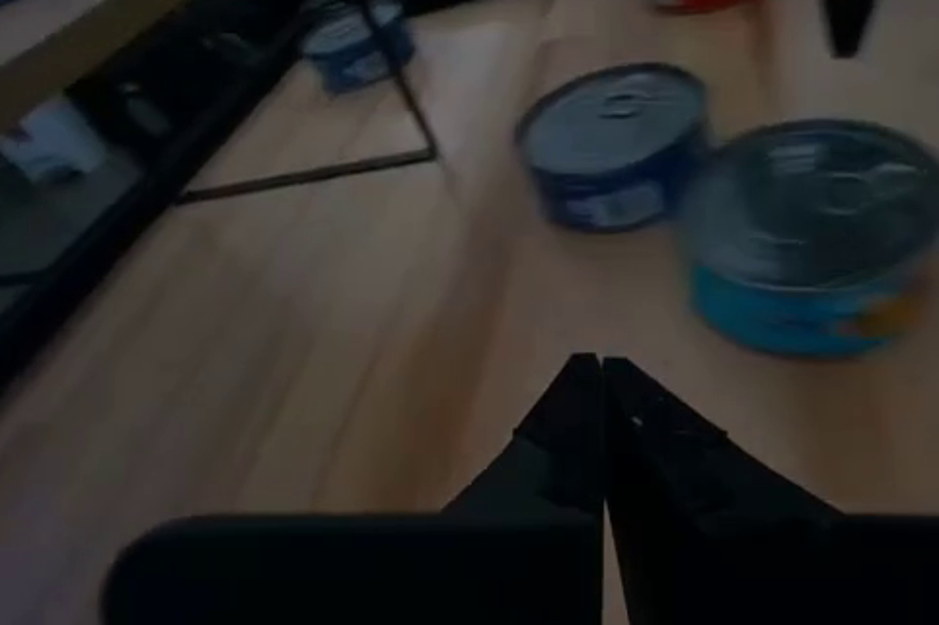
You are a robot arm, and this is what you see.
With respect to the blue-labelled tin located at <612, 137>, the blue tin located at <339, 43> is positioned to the left in the frame.
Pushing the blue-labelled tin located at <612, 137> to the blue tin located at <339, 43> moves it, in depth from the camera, farther
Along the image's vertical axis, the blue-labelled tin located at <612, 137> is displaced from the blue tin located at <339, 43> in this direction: down.
